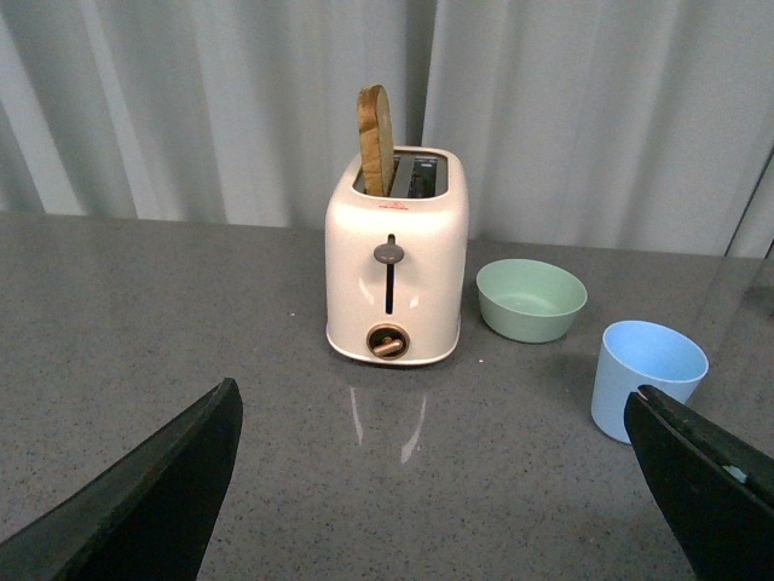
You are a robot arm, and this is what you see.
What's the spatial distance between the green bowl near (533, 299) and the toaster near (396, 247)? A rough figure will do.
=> Best guess: 27 cm.
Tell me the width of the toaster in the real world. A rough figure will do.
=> 12 cm or so.
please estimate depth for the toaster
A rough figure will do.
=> The depth is 38 cm.
